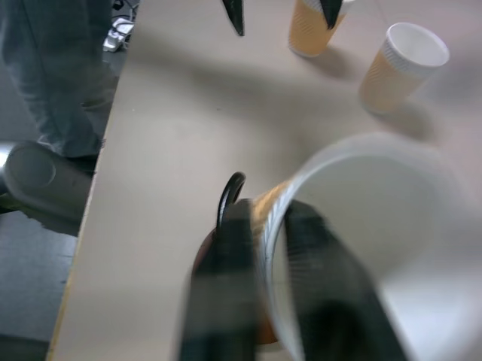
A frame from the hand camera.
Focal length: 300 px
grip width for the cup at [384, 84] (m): 0.061
